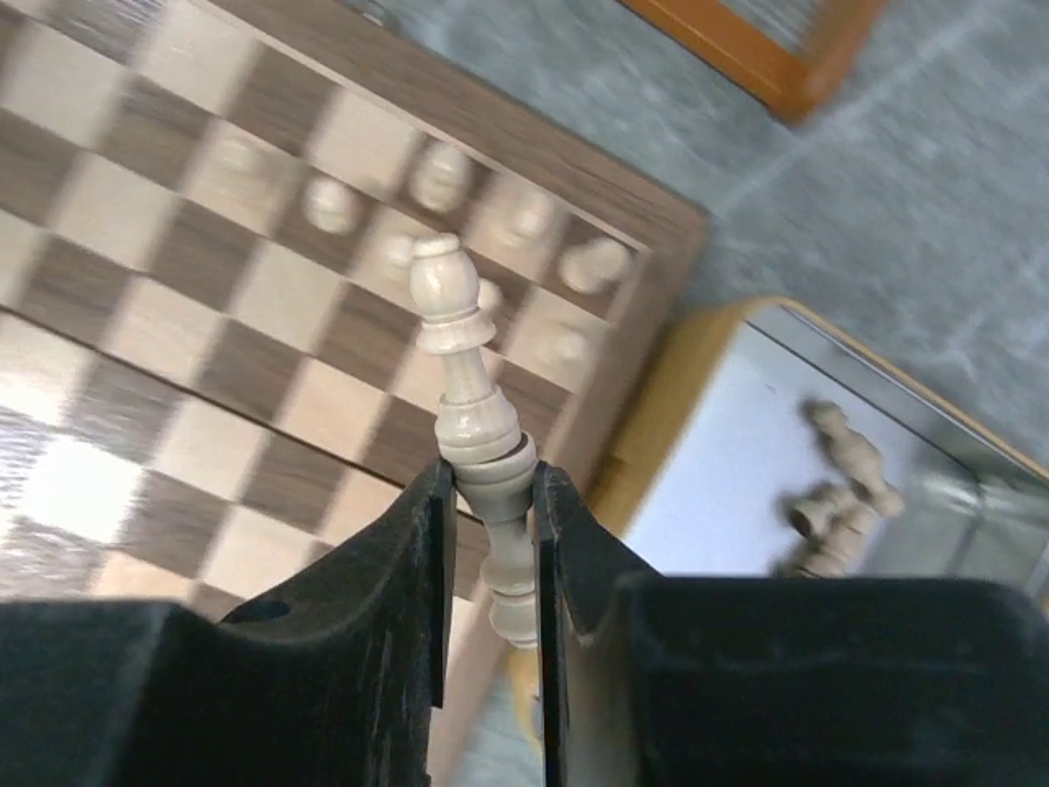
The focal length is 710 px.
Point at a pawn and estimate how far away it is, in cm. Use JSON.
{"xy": [328, 200], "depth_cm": 24.2}
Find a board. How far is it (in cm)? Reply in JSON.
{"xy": [130, 386], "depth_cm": 23.8}
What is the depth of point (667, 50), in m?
0.297
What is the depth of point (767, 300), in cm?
24.9
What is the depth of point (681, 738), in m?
0.030
